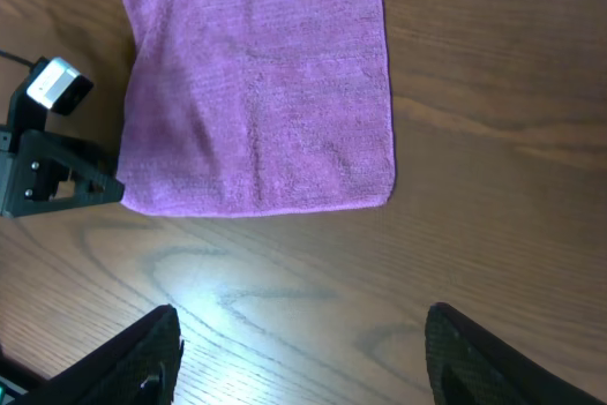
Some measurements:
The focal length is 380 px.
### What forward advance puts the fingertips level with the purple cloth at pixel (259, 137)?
Close to 30.0 cm.

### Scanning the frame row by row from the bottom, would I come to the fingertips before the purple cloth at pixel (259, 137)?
Yes.

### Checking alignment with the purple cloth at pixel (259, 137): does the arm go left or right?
Pretty sure it's left.

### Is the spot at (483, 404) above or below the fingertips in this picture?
In the picture, the spot at (483, 404) is below the fingertips.

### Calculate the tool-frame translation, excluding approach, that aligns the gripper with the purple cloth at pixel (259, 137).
Move 4.2 cm left and 3.4 cm down.

